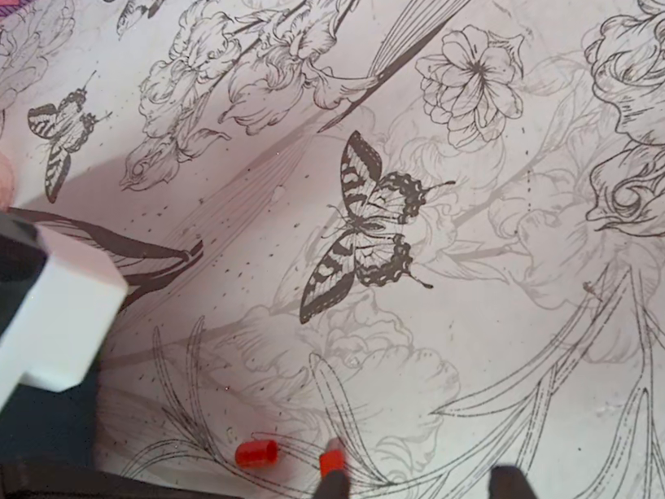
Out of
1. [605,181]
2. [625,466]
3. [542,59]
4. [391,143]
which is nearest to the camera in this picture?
[625,466]

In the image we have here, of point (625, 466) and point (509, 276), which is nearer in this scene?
point (625, 466)

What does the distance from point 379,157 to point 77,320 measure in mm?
162

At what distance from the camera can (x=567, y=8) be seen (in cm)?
23.4

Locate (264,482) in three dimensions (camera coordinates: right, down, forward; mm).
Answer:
(-26, 91, 253)

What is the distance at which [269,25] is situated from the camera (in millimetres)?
339

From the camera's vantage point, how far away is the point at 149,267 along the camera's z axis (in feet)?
1.083

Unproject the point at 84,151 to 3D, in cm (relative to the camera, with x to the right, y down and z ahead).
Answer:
(-16.3, -6.4, 39.7)

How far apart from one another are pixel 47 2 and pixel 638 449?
531 millimetres

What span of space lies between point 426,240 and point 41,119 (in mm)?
330

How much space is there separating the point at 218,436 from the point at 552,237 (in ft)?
0.566

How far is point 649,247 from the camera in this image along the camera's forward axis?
191 mm

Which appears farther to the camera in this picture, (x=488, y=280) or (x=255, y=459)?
(x=255, y=459)

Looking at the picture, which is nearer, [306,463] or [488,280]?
[488,280]

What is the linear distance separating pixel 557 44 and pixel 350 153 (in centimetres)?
11.2

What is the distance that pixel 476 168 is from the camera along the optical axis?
23.9 centimetres

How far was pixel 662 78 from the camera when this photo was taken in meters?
0.204

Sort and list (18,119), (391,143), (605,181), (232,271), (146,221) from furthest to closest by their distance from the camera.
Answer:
(18,119), (146,221), (232,271), (391,143), (605,181)

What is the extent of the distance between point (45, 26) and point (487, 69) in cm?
39.4

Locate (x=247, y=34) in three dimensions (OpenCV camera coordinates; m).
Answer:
(-0.052, -0.127, 0.348)

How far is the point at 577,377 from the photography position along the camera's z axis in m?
0.195

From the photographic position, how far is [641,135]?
202 millimetres

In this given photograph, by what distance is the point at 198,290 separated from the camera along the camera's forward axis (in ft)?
1.005
